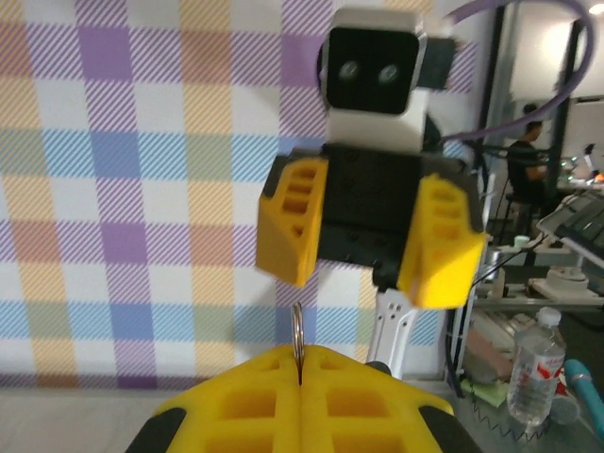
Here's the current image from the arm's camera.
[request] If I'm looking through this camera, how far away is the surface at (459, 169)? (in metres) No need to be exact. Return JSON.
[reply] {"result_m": 0.17}
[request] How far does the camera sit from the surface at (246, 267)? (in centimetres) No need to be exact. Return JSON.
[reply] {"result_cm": 76}
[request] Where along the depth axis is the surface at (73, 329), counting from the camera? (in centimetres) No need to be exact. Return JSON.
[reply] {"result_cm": 79}
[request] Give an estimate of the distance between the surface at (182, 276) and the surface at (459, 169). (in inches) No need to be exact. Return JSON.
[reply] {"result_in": 27}
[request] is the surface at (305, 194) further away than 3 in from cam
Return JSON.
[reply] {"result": true}
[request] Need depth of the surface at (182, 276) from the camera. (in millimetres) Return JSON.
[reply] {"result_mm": 761}
